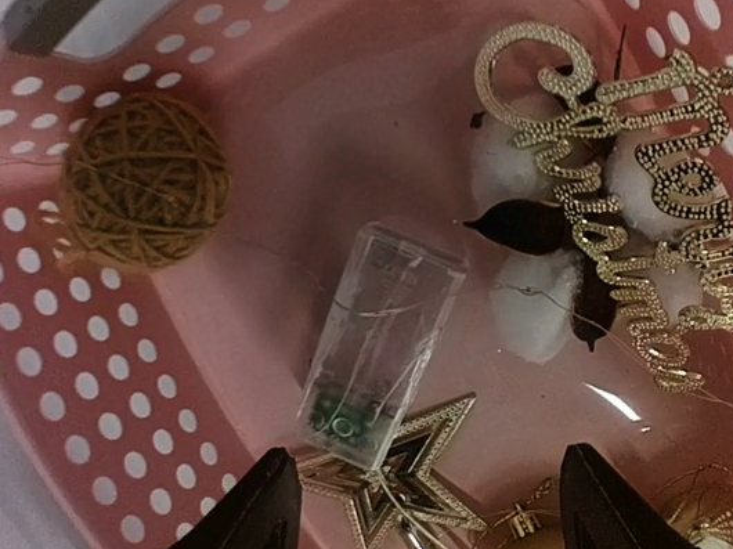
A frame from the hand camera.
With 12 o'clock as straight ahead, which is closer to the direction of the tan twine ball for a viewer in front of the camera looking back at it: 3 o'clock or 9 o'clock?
3 o'clock
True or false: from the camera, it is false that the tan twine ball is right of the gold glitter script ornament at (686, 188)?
true
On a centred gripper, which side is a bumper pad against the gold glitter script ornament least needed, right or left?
left
